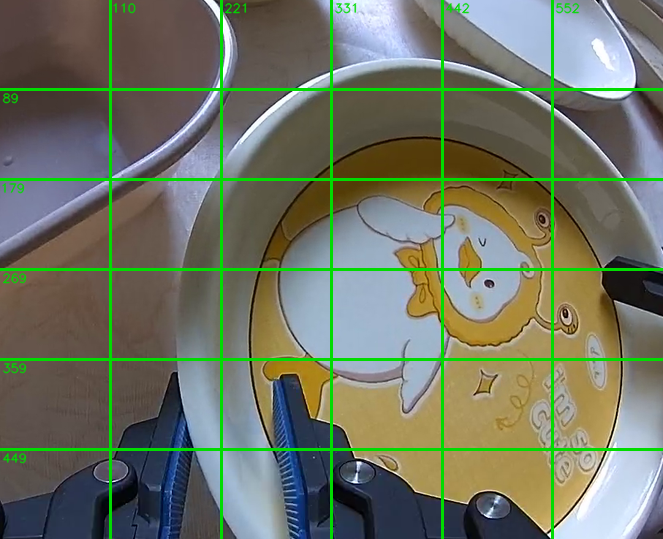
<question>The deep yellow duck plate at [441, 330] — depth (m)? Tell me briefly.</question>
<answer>Roughly 0.147 meters.</answer>
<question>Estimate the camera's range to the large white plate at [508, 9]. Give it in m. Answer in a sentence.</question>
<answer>I'd estimate 0.255 meters.</answer>
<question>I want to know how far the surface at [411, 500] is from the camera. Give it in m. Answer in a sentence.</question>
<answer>It's roughly 0.075 meters from the lens.</answer>
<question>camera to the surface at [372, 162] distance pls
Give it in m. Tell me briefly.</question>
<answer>Somewhere near 0.162 meters.</answer>
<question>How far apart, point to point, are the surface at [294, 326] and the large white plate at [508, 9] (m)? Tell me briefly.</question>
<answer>approx 0.266 meters</answer>
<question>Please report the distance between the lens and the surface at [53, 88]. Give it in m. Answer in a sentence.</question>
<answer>That's 0.147 meters.</answer>
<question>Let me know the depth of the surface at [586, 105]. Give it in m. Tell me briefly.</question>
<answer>Approximately 0.205 meters.</answer>
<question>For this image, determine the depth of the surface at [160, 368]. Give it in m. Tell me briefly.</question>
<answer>About 0.126 meters.</answer>
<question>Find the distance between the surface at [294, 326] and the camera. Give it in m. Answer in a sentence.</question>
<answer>It's about 0.134 meters away.</answer>
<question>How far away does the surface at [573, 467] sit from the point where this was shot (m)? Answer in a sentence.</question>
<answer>I'd estimate 0.142 meters.</answer>
